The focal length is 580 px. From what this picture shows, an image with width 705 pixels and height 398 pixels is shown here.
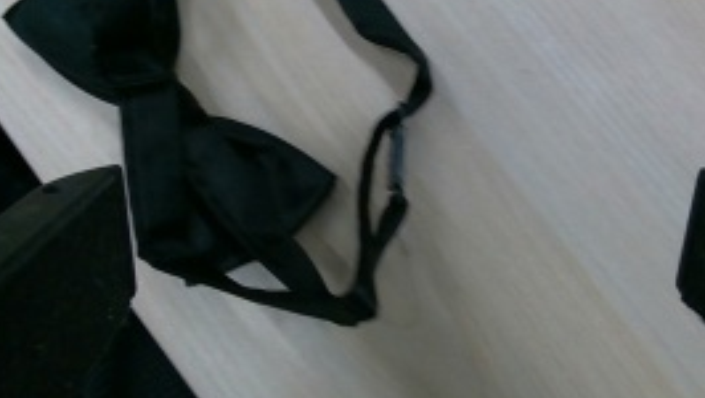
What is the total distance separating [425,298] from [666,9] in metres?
0.11

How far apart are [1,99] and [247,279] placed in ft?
0.30

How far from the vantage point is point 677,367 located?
0.16 metres

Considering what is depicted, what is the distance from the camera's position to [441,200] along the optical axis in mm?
165

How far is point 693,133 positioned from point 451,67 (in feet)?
0.24

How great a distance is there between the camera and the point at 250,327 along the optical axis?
0.17m

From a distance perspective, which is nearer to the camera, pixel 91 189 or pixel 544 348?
pixel 91 189

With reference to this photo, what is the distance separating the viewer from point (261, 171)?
15.3 centimetres

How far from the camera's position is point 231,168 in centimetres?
14.7

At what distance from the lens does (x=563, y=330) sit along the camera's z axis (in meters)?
0.17

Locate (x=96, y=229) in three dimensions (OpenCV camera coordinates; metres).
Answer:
(-0.035, 0.004, 0.081)

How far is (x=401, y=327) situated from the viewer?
0.543 ft

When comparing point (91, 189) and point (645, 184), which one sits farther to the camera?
point (645, 184)

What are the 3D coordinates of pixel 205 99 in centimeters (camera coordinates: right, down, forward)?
(-4.2, -2.9, 16.5)

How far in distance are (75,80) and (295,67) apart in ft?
0.20

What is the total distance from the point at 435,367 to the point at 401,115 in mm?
71

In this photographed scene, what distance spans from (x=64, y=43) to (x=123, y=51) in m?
0.02

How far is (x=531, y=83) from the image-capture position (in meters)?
0.16

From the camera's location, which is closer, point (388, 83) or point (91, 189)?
point (91, 189)

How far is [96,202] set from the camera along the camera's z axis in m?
0.08

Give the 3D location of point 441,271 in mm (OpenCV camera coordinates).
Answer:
(25, 20, 165)
